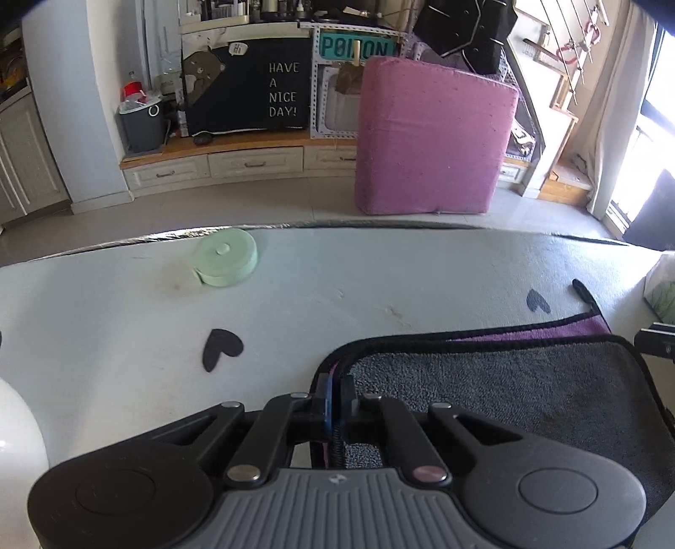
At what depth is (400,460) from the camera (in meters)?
0.07

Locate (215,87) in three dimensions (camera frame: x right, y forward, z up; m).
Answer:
(-0.564, 1.122, 1.024)

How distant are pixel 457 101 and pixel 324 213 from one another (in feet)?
2.64

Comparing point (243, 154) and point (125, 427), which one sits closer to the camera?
point (125, 427)

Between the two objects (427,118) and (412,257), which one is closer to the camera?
(412,257)

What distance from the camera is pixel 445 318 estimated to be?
0.22 meters

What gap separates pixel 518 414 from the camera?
0.17 m

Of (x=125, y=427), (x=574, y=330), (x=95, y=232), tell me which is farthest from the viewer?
(x=95, y=232)

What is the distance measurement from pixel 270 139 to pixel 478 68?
106.4 cm

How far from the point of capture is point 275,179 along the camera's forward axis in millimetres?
1527

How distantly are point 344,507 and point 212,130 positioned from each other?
5.472 feet

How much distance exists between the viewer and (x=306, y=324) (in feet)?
0.68

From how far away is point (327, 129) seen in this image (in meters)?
1.34

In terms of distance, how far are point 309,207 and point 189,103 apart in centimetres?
82.0

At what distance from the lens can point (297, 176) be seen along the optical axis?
60.27 inches

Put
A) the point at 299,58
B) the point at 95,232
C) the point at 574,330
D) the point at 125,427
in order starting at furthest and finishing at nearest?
the point at 95,232 → the point at 299,58 → the point at 574,330 → the point at 125,427

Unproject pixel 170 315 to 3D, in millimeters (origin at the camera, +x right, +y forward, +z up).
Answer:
(-117, 200, -6)

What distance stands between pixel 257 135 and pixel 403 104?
739 millimetres

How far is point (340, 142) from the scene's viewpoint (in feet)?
4.60

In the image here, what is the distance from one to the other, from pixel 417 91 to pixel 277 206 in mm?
825

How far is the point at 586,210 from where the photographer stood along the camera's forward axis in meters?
1.85

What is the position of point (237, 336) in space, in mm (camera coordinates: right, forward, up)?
(-64, 196, -19)

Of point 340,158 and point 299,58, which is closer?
point 299,58
